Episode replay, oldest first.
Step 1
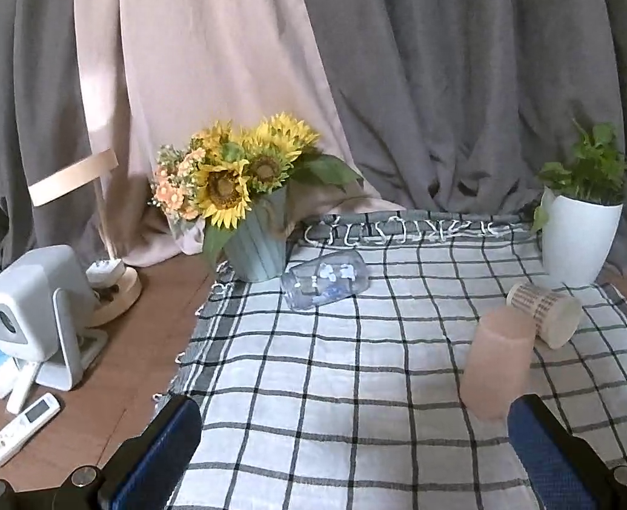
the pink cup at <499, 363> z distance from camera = 30.6 cm.
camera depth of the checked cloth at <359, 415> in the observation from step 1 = 37.2 cm.
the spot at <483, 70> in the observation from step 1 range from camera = 51.4 cm.
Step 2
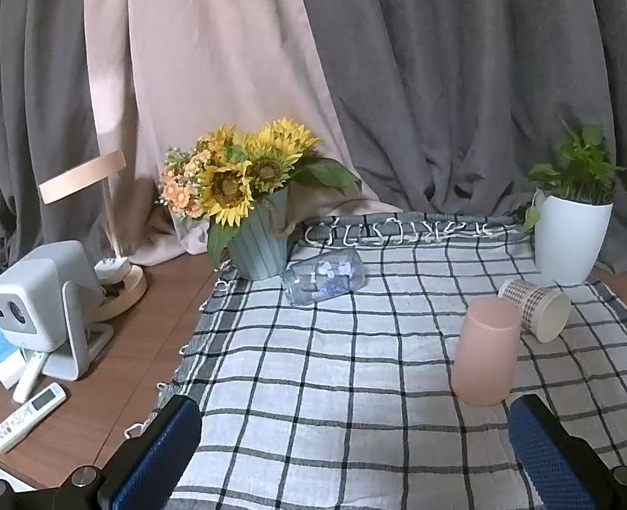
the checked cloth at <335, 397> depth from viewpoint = 40.6 cm.
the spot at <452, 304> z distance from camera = 53.2 cm.
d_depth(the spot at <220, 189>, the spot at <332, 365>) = 8.3 cm.
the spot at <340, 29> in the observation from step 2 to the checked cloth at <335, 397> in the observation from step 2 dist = 59.9 cm.
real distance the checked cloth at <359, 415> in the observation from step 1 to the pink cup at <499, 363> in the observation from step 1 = 15.8 cm.
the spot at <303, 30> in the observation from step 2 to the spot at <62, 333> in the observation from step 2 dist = 67.2 cm.
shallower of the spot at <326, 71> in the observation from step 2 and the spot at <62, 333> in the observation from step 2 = The spot at <62, 333> in the observation from step 2.
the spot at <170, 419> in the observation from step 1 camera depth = 8.8 cm.
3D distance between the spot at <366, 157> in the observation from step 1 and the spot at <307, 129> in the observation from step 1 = 19.0 cm.
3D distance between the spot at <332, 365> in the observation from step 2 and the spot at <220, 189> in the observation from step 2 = 29.8 cm.
